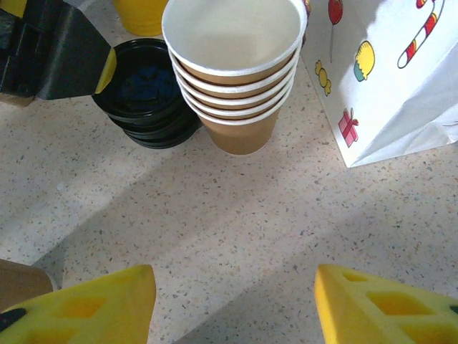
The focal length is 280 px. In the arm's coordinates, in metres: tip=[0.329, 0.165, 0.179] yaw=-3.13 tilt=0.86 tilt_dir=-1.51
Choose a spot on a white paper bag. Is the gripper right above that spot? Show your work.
White paper bag: pixel (390, 64)
Going straight down, the gripper lands at: (245, 288)
Offset right in the image ≈ 0.102 m
Offset up in the image ≈ 0.133 m
Image right, in the arm's axes = (cos(yaw), sin(yaw)) = (cos(-3.13), sin(-3.13)) = (-1.000, -0.012)
Image up, in the arm's axes = (-sin(yaw), cos(yaw)) = (0.012, -1.000)
Move = offset right × image right + offset up × image up = 0.102 × (-1.000, -0.012) + 0.133 × (0.012, -1.000) = (-0.100, -0.134) m
New position = tip + move = (0.329, 0.165) + (-0.100, -0.134) = (0.229, 0.031) m
Distance to move = √((-0.100)² + (-0.134)²) = 0.167 m
Lined up (within 0.02 m)? 0.167 ≥ 0.02, so no
